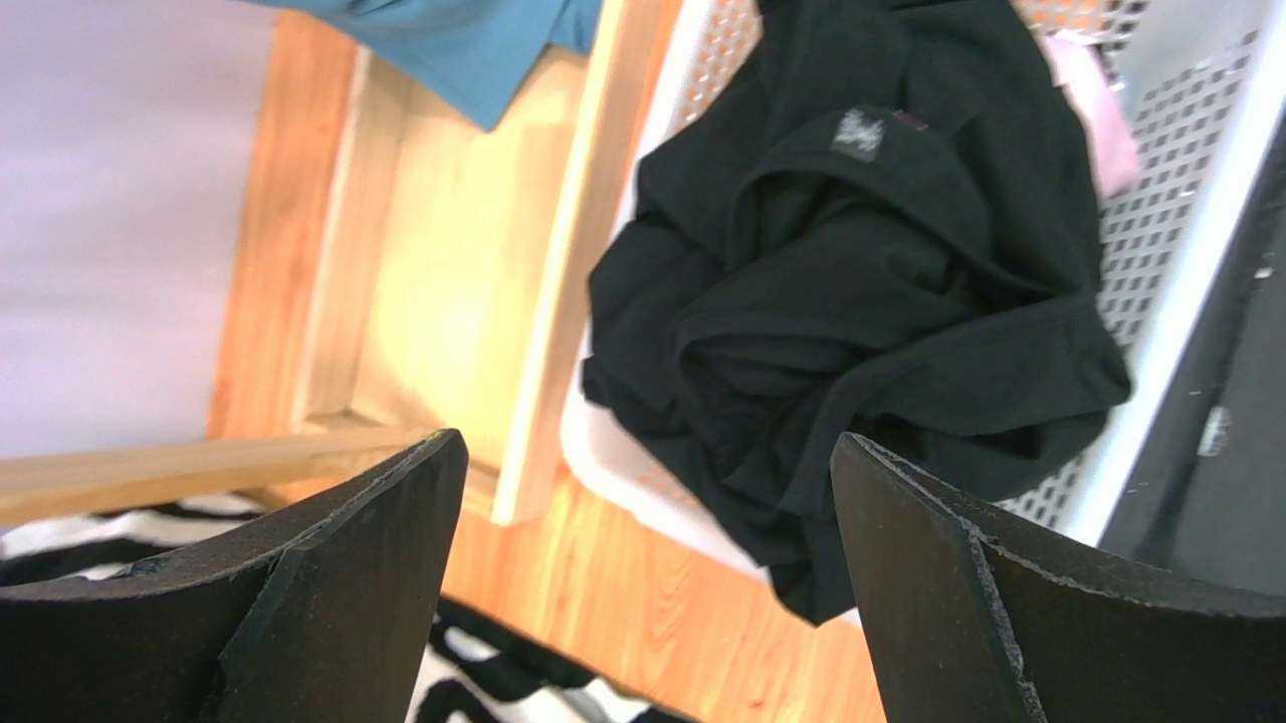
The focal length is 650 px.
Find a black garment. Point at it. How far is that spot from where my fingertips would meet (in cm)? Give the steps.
Where the fingertips would meet: pixel (649, 451), depth ≈ 14.9 cm
Black garment: pixel (861, 286), depth ≈ 24.9 cm
Ahead = object depth - fingertip depth = 24.9 - 14.9 = 10.0 cm
Right of the fingertips ≈ 8.1 cm
Down from the fingertips ≈ -5.0 cm
Distance = sqrt(ahead^2 + right^2 + down^2) = sqrt(10.0^2 + 8.1^2 + (-5.0)^2) = 13.8 cm
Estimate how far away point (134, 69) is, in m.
0.550
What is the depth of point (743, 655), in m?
0.446
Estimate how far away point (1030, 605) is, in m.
0.072
